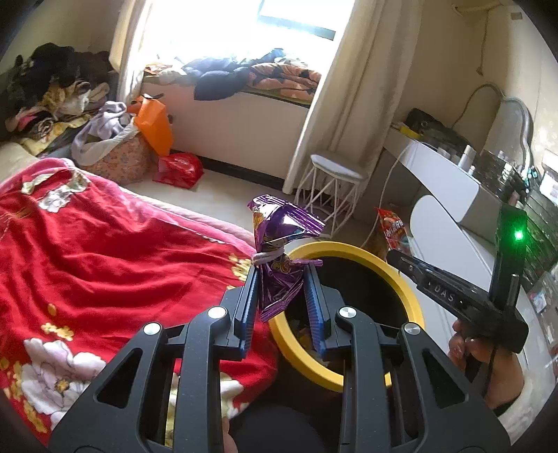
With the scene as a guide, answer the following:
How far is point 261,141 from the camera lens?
1.430 m

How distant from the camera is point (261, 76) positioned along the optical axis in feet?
3.824

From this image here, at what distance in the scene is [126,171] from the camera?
1123 mm

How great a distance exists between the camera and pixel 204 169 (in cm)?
159.1

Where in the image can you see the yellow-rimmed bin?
[401,275]

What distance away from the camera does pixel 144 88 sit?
49.14 inches

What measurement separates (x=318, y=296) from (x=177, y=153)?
64.84 inches

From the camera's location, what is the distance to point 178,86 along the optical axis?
48.71 inches

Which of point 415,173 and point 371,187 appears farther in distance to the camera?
point 371,187

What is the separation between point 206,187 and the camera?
1405 millimetres

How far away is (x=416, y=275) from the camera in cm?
16.5

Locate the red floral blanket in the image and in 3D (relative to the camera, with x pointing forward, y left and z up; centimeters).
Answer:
(104, 251), at (24.5, 26.6, -4.5)

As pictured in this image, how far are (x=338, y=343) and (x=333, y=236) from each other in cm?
128.0

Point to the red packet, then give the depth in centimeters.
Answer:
[394, 226], 23.1 centimeters

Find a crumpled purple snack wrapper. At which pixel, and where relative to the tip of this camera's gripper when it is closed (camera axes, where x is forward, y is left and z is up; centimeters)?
(279, 244), offset (-0.9, 0.0, 2.2)

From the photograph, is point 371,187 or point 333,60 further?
point 371,187

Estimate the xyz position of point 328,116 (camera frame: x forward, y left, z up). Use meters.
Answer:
(1.123, -0.288, 0.611)

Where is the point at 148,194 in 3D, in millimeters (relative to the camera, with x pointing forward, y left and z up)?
(1179, 835, 174)

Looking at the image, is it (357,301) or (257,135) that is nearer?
(357,301)

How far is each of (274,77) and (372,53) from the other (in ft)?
2.113

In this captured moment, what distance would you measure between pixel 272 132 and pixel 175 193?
763 mm
